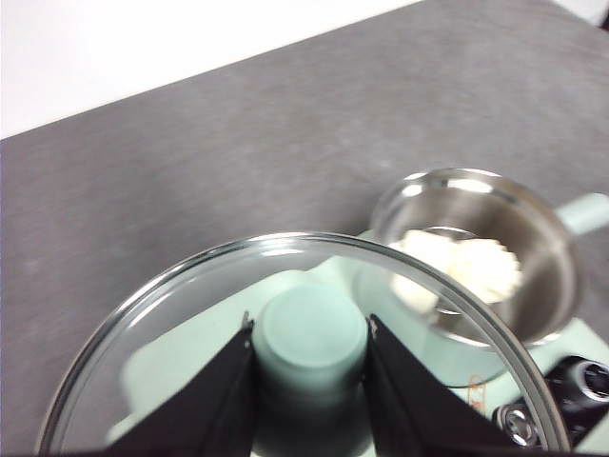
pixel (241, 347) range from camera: 100 mm
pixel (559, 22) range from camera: 777 mm
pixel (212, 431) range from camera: 74 mm
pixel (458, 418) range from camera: 73 mm
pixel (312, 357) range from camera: 100 mm
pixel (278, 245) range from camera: 187 mm
